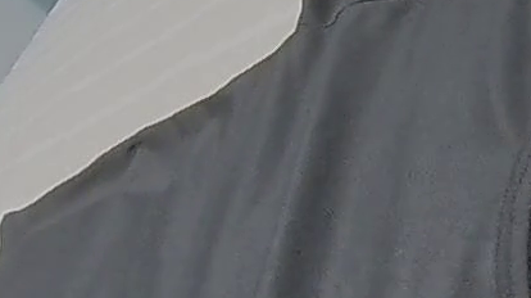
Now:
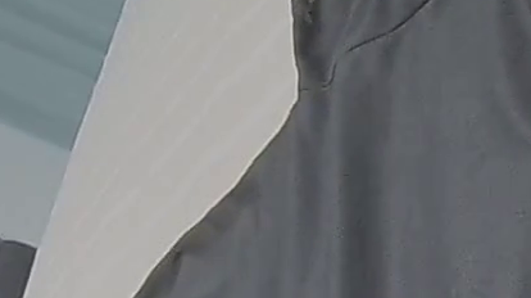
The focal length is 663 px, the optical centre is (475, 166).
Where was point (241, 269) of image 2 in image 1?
[195, 176]
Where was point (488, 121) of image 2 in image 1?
[471, 108]
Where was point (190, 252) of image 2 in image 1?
[147, 146]
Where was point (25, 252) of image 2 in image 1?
out of view
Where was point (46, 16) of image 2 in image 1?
out of view
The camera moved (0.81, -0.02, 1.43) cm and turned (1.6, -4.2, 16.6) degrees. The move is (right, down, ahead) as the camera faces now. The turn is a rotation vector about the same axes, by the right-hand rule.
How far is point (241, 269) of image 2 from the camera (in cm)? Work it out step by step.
Match in image 1: (195, 176)
Lens distortion: too large to triangulate
Depth ≈ 39.5 cm
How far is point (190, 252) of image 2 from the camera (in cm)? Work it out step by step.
Match in image 1: (147, 146)
Lens distortion: too large to triangulate
Depth ≈ 46.5 cm
